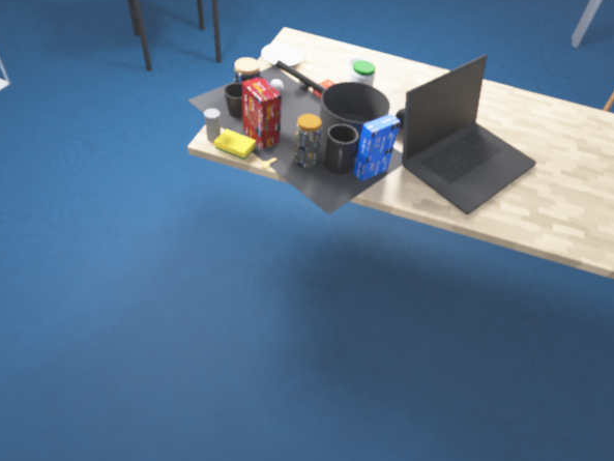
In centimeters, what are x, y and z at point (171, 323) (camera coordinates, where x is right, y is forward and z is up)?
(-46.2, 171.9, -31.8)

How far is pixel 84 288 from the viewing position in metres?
1.79

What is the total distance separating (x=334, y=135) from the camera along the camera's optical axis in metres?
1.33

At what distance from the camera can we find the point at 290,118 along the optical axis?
148.8 cm

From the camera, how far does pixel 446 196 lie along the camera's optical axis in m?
1.30

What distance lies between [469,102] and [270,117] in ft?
2.01

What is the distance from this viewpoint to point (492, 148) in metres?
1.45

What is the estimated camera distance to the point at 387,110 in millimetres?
1399

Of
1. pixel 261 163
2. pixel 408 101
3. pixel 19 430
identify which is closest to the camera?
pixel 408 101

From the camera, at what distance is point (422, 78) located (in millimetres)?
1705

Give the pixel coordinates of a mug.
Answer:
(340, 151)

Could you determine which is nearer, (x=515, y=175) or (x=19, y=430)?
(x=515, y=175)

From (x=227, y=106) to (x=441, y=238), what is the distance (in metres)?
1.09

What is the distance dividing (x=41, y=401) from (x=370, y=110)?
1.32 metres

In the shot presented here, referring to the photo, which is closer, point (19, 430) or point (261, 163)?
point (261, 163)

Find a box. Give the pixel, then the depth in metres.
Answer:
(261, 112), 1.289 metres

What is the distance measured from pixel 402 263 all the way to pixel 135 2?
179.0 cm

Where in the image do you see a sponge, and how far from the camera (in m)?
[235, 144], 1.351 m

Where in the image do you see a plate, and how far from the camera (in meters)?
(283, 53), 1.722 meters

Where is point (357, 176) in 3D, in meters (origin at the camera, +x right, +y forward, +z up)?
(0.142, 1.339, 0.150)

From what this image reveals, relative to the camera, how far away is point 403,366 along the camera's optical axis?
167.0cm
